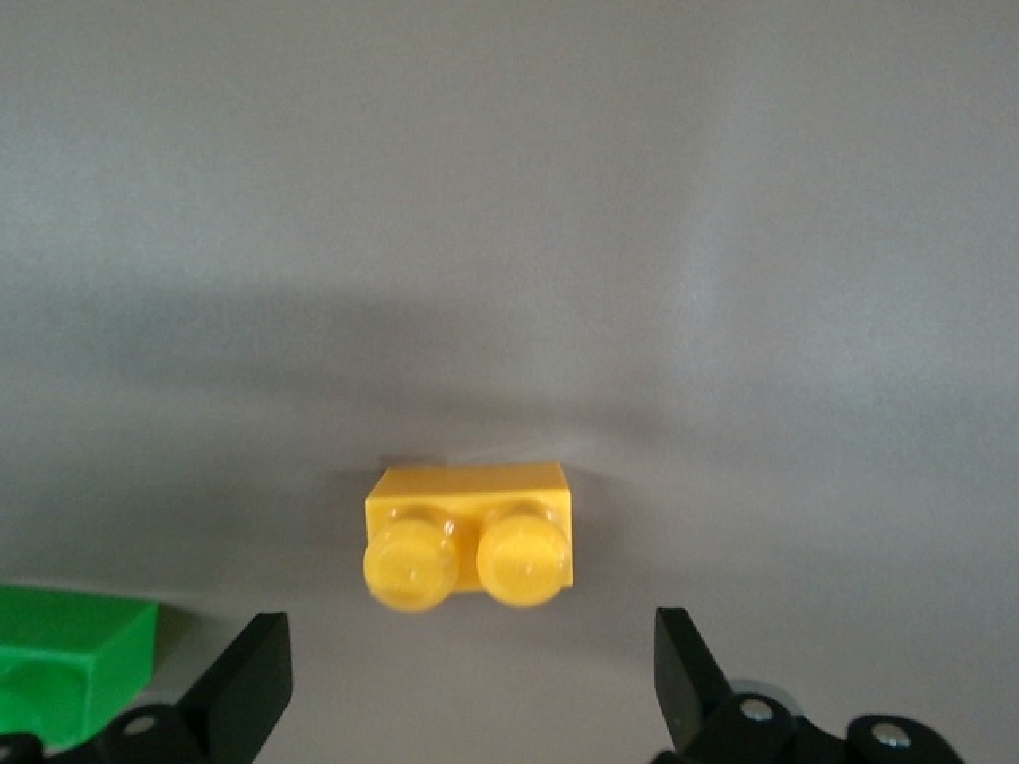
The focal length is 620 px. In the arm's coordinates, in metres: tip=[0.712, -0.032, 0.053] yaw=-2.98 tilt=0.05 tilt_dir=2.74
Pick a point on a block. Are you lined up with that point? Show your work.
Block: at (451, 529)
Spot straight below the gripper: (477, 586)
Gap right in the picture ≈ -0.008 m
Gap up in the picture ≈ 0.015 m
Picture right, in the arm's axes = (cos(yaw), sin(yaw)) = (cos(-2.98), sin(-2.98)) = (-0.987, -0.161)
Picture up, in the arm's axes = (-sin(yaw), cos(yaw)) = (0.161, -0.987)
Move = gap right × picture right + gap up × picture up = -0.008 × (-0.987, -0.161) + 0.015 × (0.161, -0.987) = (0.010, -0.014) m
Target = tip + move = (0.712, -0.032) + (0.010, -0.014) = (0.722, -0.046) m
Distance to move = √(0.010² + (-0.014)²) = 0.017 m
Lined up (within 0.02 m)? 0.017 < 0.02, so yes
